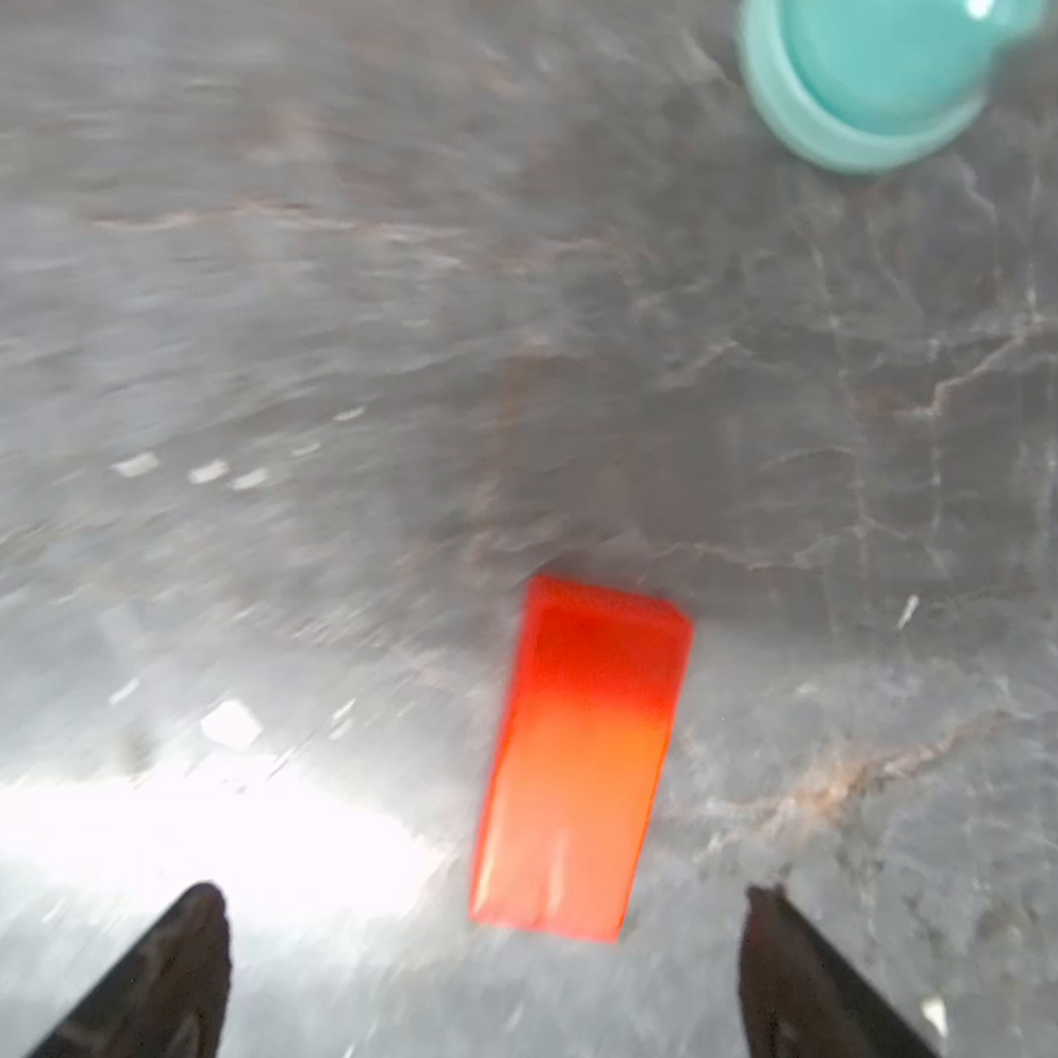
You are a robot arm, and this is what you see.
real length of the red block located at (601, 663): 0.059 m
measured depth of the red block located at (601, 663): 0.121 m
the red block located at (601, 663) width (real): 0.029 m
